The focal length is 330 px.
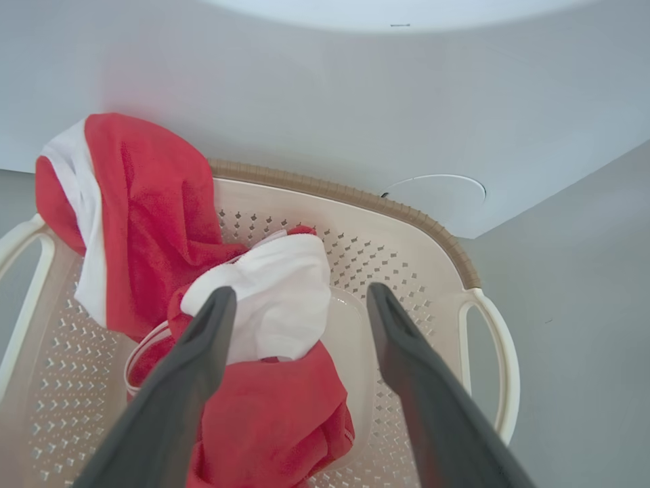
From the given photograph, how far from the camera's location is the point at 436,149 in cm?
28.4

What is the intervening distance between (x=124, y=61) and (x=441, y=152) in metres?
0.24

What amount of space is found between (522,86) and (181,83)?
22.5 centimetres

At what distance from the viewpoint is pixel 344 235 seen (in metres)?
0.27

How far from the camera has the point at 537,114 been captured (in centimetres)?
24.7

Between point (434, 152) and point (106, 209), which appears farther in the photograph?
point (434, 152)

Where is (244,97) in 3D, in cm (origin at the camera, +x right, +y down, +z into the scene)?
(-5.5, -10.0, 22.7)

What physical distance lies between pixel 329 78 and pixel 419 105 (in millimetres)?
69

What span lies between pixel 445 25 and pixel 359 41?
4.7 centimetres

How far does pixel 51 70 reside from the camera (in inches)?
7.83

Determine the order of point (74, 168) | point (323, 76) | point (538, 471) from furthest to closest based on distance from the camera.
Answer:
point (538, 471) → point (323, 76) → point (74, 168)

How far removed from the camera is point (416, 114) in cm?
24.6

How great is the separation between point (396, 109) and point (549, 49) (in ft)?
0.31

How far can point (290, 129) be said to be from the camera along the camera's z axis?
257mm

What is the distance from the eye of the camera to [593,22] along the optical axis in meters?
0.18

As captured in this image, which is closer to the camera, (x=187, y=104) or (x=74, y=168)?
(x=74, y=168)

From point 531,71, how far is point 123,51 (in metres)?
0.25

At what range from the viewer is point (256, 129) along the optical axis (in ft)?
0.84

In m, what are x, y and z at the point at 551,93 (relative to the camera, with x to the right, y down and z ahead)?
(0.155, -0.103, 0.230)

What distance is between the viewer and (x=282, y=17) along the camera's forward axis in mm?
180

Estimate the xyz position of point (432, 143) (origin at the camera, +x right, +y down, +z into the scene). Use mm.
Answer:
(89, -82, 278)

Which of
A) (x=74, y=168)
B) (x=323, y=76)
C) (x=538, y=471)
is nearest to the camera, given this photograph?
(x=74, y=168)

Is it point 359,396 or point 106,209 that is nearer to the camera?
point 106,209
